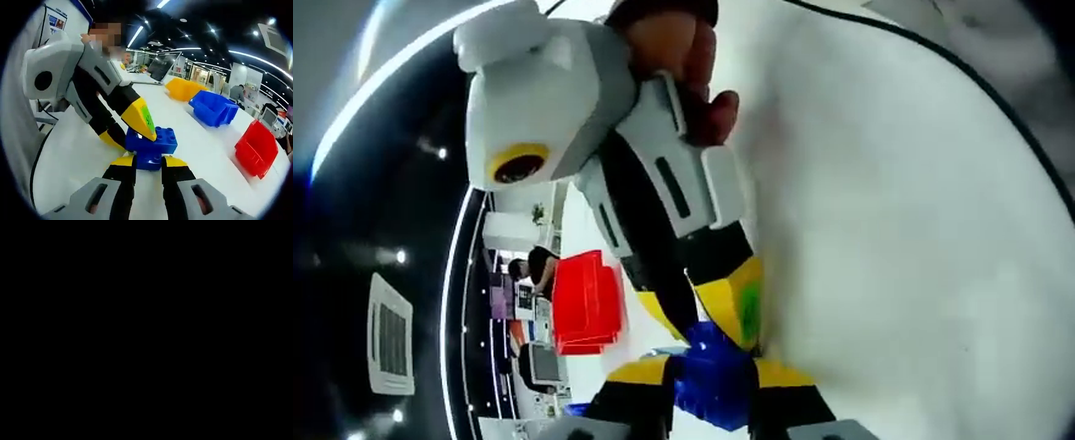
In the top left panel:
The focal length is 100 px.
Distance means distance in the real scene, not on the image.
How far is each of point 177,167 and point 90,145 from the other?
0.128 metres

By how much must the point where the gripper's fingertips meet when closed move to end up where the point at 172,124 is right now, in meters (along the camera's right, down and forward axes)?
(0.045, -0.023, 0.093)

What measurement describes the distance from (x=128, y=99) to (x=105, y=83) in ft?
0.095

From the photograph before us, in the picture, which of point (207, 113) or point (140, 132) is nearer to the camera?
point (140, 132)

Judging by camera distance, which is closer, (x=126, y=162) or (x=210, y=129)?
(x=126, y=162)

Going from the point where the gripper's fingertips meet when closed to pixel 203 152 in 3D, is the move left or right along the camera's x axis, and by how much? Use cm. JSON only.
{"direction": "right", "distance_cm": 9.2}

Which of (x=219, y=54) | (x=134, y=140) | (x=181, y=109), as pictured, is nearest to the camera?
(x=134, y=140)

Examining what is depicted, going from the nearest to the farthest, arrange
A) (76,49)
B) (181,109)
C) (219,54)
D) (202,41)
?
(76,49) < (181,109) < (202,41) < (219,54)

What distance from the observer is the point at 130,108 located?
0.088 metres

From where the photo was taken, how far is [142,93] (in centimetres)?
37.9

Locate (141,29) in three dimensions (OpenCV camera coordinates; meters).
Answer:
(-0.311, -3.619, 3.146)

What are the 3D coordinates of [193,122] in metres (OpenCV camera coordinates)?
(0.124, 0.033, 0.244)

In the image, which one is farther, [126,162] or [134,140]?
[134,140]

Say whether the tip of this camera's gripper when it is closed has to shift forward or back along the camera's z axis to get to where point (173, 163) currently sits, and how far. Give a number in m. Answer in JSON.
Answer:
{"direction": "back", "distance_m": 0.046}

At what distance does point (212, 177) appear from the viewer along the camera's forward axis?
9.9 cm

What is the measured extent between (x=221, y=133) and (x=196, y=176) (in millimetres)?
179

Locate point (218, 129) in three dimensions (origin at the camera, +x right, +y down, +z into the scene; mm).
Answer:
(204, 57, 227)

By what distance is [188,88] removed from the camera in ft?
1.181

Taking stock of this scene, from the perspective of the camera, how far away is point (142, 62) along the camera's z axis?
5.010 meters

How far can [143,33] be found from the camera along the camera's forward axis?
360.1 centimetres

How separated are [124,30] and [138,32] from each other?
0.664 metres

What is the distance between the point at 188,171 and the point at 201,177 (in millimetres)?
73

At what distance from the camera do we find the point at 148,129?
0.096 metres

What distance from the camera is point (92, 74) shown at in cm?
8.4

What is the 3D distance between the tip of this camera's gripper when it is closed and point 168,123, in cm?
10.2

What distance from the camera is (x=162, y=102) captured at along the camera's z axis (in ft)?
1.096

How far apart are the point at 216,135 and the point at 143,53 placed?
5.693 m
